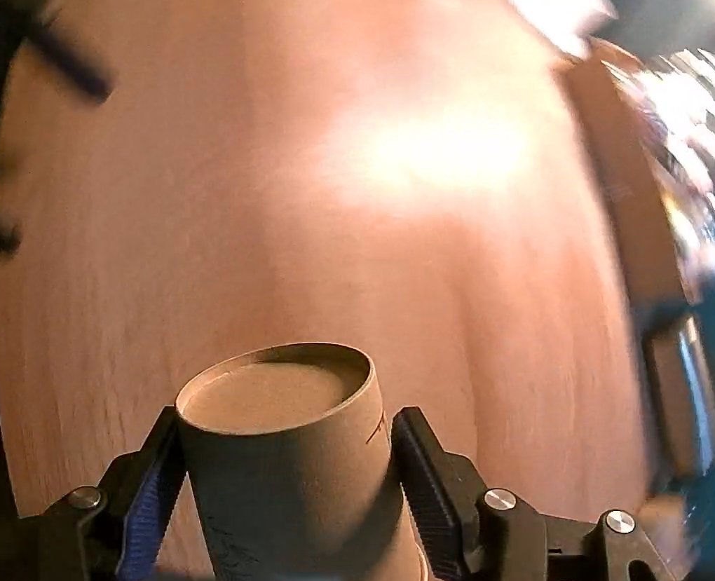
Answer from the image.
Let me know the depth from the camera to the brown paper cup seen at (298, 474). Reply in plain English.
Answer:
0.083 meters, roughly.
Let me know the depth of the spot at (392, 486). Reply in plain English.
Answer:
0.101 meters, roughly.
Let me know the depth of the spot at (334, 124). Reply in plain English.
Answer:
0.228 meters, roughly.
